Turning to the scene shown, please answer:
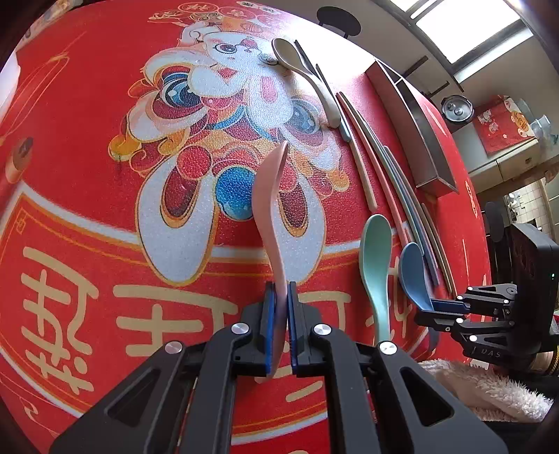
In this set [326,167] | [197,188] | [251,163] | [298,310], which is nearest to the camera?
[298,310]

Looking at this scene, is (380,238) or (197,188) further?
(380,238)

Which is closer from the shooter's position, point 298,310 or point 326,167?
point 298,310

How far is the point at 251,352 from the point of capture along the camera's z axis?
69 millimetres

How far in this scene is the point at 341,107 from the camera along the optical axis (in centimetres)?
22.3

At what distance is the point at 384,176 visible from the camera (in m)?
0.22

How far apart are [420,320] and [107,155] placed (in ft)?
1.00

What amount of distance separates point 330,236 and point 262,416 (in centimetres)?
14.1

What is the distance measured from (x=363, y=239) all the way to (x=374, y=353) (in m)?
0.10

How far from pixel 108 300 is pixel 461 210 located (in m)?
0.56

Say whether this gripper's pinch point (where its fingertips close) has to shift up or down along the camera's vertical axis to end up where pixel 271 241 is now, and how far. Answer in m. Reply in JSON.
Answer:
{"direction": "up", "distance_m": 0.030}

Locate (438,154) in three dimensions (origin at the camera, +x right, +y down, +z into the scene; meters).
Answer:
(0.274, -0.134, 0.273)

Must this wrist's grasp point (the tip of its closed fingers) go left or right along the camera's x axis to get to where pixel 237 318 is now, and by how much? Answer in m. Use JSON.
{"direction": "left", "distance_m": 0.023}

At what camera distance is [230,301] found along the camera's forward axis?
119 millimetres

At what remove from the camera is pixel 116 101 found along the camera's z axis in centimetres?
11.4

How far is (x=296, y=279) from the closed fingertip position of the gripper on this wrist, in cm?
1.6

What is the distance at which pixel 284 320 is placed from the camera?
0.359 feet

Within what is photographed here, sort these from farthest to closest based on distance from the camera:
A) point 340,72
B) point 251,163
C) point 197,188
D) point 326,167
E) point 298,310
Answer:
1. point 340,72
2. point 326,167
3. point 251,163
4. point 197,188
5. point 298,310

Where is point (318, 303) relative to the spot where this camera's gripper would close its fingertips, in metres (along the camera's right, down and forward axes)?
(0.028, 0.014, 0.012)

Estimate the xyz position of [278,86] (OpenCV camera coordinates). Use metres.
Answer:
(0.001, -0.154, 0.188)

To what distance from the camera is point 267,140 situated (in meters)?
0.16

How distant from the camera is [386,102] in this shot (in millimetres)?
282

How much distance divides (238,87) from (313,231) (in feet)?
0.49

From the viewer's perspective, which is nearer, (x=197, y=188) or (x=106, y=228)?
(x=106, y=228)

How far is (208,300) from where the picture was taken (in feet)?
0.38

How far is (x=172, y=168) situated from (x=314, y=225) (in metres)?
0.11

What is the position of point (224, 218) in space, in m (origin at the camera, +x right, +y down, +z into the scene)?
(-0.033, -0.009, 0.131)
